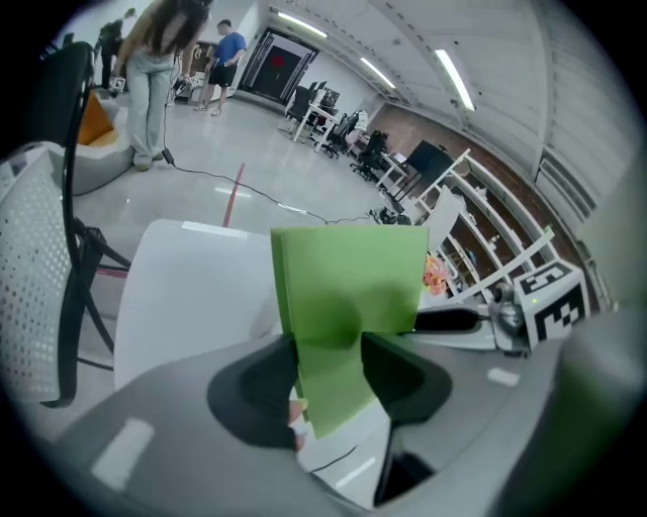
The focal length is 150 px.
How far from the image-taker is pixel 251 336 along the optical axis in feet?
0.740

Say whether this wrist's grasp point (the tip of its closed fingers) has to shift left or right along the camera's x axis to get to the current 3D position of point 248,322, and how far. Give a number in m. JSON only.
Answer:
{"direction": "left", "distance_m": 0.147}

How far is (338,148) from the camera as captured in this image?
3.122 metres

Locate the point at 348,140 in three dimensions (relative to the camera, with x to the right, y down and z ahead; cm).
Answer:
(41.5, -243.4, 269.0)

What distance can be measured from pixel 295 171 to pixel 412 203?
2.830 meters

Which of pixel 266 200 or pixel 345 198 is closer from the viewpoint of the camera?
pixel 266 200

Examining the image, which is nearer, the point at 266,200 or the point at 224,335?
the point at 224,335

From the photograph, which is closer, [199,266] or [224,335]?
[224,335]

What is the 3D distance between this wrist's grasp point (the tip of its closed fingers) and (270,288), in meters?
0.224

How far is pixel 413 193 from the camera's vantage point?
10.612 ft

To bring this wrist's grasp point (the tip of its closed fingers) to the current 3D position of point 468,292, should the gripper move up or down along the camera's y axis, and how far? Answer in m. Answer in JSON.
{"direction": "down", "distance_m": 0.492}

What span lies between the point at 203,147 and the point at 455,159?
4.524m

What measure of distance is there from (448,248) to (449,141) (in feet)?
8.903

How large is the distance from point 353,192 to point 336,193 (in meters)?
0.533

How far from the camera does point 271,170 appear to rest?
140.8cm

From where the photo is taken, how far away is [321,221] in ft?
4.387

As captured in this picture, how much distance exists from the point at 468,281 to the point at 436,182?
6.453 feet

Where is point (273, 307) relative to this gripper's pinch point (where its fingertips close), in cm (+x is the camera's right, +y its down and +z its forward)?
(-11.3, 4.3, 16.7)

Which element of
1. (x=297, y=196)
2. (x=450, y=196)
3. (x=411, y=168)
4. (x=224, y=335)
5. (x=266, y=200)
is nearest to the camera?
(x=224, y=335)

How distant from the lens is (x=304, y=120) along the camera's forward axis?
2.115 meters

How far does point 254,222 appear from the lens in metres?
0.916

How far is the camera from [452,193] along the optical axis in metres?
2.566

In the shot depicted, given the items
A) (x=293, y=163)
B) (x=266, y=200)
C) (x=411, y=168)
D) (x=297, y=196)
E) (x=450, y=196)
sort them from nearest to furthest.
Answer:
(x=450, y=196) → (x=266, y=200) → (x=297, y=196) → (x=293, y=163) → (x=411, y=168)

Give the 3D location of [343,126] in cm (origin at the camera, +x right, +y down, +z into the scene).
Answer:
(29.7, -261.2, 246.4)

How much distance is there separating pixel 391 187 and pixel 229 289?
4.403 metres

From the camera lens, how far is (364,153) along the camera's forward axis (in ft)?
10.609

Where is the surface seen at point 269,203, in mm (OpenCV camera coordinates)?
(-454, -422, 1098)
